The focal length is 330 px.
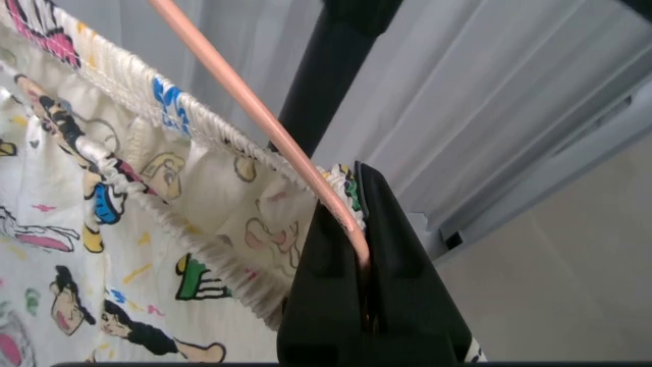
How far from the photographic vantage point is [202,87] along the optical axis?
0.822m

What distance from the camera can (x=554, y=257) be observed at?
3.405 feet

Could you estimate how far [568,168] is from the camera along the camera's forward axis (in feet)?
3.620

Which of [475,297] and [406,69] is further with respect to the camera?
[475,297]

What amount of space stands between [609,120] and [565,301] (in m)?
0.590

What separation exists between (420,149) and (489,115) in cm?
25.4

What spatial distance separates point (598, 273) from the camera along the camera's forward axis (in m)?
0.939

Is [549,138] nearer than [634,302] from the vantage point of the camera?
No

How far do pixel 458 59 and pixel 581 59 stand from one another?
15.61 inches

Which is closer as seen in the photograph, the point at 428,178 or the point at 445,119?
the point at 445,119

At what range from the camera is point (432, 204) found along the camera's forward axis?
1602mm

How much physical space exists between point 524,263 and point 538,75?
613 millimetres

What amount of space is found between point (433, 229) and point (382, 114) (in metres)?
0.859

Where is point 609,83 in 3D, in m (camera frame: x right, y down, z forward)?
(0.863, -0.298, 0.984)

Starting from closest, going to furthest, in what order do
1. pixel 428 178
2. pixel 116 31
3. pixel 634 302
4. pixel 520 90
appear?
pixel 116 31
pixel 634 302
pixel 520 90
pixel 428 178

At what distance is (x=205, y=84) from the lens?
82.6cm

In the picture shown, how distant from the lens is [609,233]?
932 mm

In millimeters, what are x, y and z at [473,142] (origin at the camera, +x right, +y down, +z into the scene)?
(564, -150, 1245)

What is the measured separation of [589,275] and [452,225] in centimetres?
63.0

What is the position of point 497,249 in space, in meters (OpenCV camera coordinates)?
(0.632, 0.245, 1.193)

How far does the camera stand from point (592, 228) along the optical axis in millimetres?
965

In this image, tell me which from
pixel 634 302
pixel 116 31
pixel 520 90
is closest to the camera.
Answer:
pixel 116 31

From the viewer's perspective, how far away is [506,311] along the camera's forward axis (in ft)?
3.731
